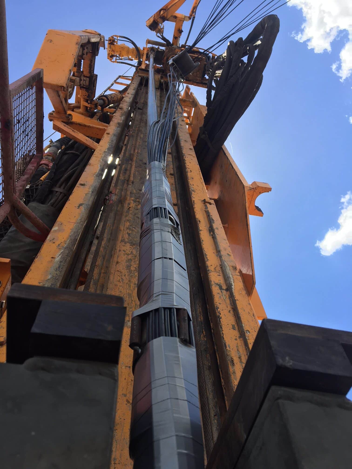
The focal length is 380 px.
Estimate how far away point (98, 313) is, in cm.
81.6
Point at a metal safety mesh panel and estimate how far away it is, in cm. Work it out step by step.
Pixel: (24, 129)
Endpoints: (16, 181), (28, 86)
Size in pixels = sqrt((28 - 16)**2 + (181 - 86)**2) = 96 px
Actual size ~ 58.3 cm
Depth = focal length * actual size / size in pixels = 380 * 58.3 / 96 = 230.8 cm
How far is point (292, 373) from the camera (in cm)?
76.2
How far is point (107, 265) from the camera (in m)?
1.87
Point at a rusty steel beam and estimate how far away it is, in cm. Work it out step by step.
Pixel: (218, 273)
Endpoints: (183, 121), (228, 404)
Size in pixels = sqrt((228 - 183)**2 + (404 - 121)**2) = 287 px
Actual size ~ 132.6 cm
Depth = focal length * actual size / size in pixels = 380 * 132.6 / 287 = 175.6 cm
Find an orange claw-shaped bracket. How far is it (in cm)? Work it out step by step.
Pixel: (254, 195)
Endpoints: (251, 214), (259, 182)
Size in pixels = sqrt((259 - 251)**2 + (214 - 182)**2) = 33 px
Actual size ~ 23.3 cm
Depth = focal length * actual size / size in pixels = 380 * 23.3 / 33 = 268.3 cm
